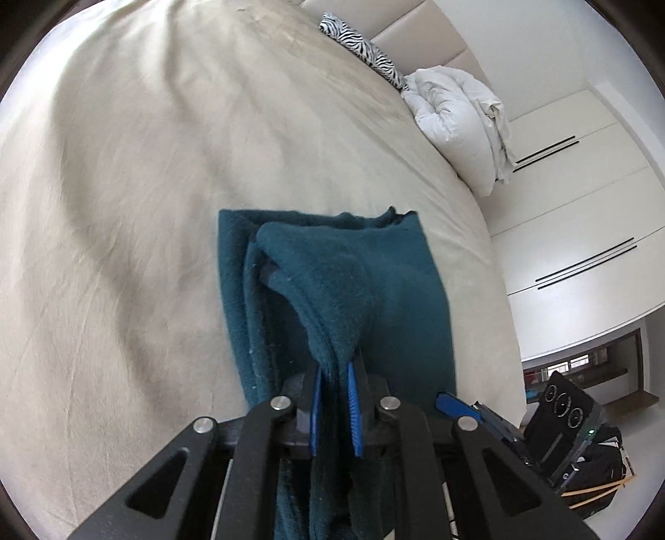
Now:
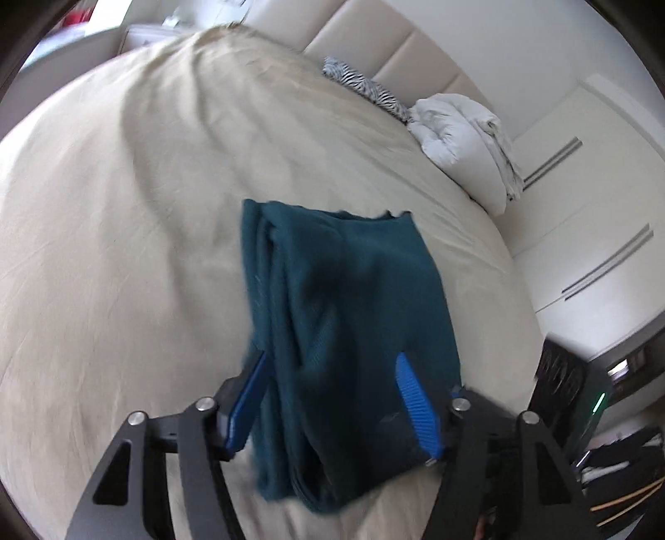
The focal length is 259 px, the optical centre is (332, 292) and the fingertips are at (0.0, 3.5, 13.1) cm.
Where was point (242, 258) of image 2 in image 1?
[223, 305]
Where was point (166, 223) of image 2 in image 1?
[109, 266]
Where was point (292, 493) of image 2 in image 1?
out of view
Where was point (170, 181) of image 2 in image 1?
[112, 187]
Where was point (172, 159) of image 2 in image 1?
[118, 147]
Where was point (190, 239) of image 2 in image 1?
[146, 288]
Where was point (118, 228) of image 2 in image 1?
[45, 287]
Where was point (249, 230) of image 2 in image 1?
[230, 259]
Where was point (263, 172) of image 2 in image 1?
[246, 154]
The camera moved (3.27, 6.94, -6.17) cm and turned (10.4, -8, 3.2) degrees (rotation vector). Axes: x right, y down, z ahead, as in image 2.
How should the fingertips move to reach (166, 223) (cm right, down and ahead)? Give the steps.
In image 1: (109, 266)
Lens distortion: too large to triangulate
Depth ≈ 17.8 cm
Right of the camera ≈ -13.8 cm
Down from the camera ≈ -5.7 cm
From the fingertips = (right, down, depth) − fingertips = (-13.8, -5.7, 17.8) − (0.0, 3.5, 13.1) = (-13.8, -9.2, 4.7) cm
Between the fingers? no
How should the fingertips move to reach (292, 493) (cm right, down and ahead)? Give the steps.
In image 1: out of view, so can't triangulate
Depth ≈ 13.1 cm
Right of the camera ≈ -2.6 cm
Down from the camera ≈ 13.3 cm
From the fingertips = (right, down, depth) − fingertips = (-2.6, 13.3, 13.1) − (0.0, 3.5, 13.1) = (-2.6, 9.8, 0.0) cm
Between the fingers? no
